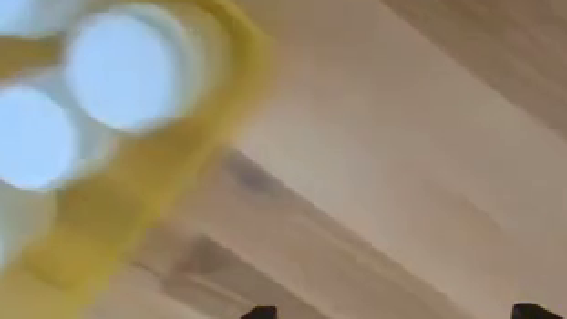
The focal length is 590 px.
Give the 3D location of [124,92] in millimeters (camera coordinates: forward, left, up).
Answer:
(195, 49, 20)

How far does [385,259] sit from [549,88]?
0.104 meters

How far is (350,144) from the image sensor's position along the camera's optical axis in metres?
0.261

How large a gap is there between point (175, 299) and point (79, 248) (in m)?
0.052

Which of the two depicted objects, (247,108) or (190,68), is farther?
(247,108)

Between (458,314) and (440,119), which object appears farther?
(458,314)

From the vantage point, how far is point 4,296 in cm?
30.8

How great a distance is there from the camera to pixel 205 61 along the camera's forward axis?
213 millimetres

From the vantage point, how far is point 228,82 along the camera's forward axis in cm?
26.2

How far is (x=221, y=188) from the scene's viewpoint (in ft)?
0.902

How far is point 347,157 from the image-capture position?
0.262 m

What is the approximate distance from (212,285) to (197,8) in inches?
4.99

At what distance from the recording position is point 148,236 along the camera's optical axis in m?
0.286

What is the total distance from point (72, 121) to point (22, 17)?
3.3 centimetres

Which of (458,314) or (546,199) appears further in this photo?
(458,314)

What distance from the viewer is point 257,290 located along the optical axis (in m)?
0.285

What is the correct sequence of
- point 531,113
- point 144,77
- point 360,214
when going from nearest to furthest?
point 144,77 < point 531,113 < point 360,214

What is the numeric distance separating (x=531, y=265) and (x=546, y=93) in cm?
7.9

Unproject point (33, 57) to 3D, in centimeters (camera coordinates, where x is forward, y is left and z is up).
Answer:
(27.2, 10.6, 4.3)

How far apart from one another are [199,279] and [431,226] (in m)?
0.114

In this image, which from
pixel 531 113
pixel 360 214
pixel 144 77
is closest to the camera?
pixel 144 77

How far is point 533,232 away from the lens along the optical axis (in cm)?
25.7

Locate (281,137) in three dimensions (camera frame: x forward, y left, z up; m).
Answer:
(0.265, 0.000, 0.009)
